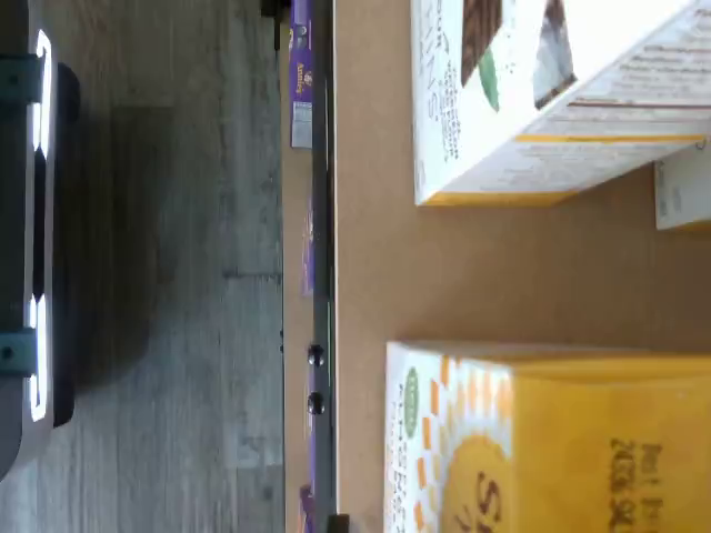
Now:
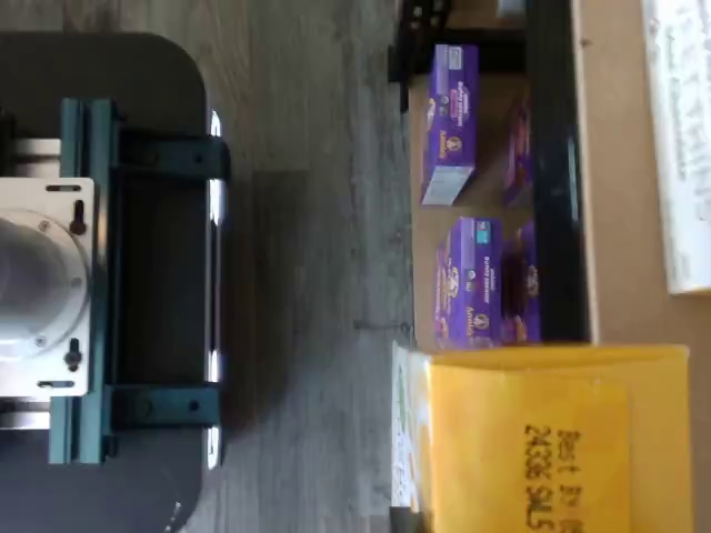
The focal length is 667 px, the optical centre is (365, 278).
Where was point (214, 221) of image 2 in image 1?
[42, 153]
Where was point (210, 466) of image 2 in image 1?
[35, 419]
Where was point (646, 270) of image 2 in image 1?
[392, 180]
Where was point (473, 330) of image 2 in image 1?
hidden
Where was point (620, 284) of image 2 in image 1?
[363, 195]
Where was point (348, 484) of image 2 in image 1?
[213, 437]
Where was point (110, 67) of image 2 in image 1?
out of view
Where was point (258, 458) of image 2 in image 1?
[116, 412]
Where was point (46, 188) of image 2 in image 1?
out of view
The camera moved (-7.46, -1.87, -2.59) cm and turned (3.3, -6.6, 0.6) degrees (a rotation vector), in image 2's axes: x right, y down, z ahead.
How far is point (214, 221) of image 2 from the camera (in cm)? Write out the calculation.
Match in image 1: (42, 153)
Lens distortion: small
With the camera's turn undone = (42, 153) rotated by (-3.3, 6.6, -0.6) degrees = (134, 200)
Disparity in x = 134 - 214 = -80 px
Pixels from centre = 134 - 365 = -231 px
Depth = (focal length * move right - pixels from centre * move ahead) / disparity = (667 * (-7.46) - (-231) * (-2.59)) / (-80) = (-4975.82 - 598.29) / (-80) = -5574.11 / (-80) = 69.7 cm
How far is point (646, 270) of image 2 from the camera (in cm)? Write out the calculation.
Match in image 1: (392, 180)
Lens distortion: small
With the camera's turn undone = (392, 180) rotated by (-3.3, 6.6, -0.6) degrees = (468, 217)
Disparity in x = 468 - 646 = -178 px
Pixels from centre = 468 - 365 = 103 px
Depth = (focal length * move right - pixels from centre * move ahead) / disparity = (667 * (-7.46) - 103 * (-2.59)) / (-178) = (-4975.82 - (-266.77)) / (-178) = -4709.05 / (-178) = 26.5 cm
